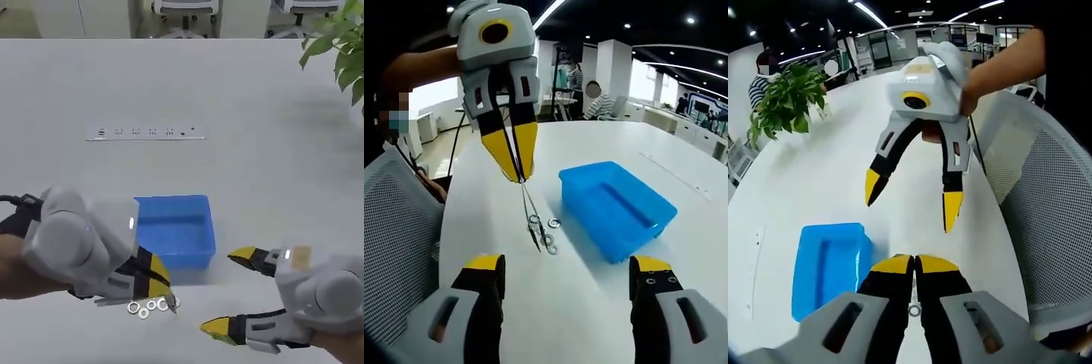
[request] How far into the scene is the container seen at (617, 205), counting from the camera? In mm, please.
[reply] about 261 mm
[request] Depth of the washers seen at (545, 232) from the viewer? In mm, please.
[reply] about 225 mm
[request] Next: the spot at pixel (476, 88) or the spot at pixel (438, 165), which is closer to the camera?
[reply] the spot at pixel (476, 88)
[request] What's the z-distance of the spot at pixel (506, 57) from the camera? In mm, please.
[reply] about 122 mm
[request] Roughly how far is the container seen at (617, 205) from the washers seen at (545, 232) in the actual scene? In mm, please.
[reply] about 136 mm
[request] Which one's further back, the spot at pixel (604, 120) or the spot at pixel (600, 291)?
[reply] the spot at pixel (604, 120)
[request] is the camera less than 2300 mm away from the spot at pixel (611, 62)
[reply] no
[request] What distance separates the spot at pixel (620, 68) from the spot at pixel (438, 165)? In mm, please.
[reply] about 4592 mm
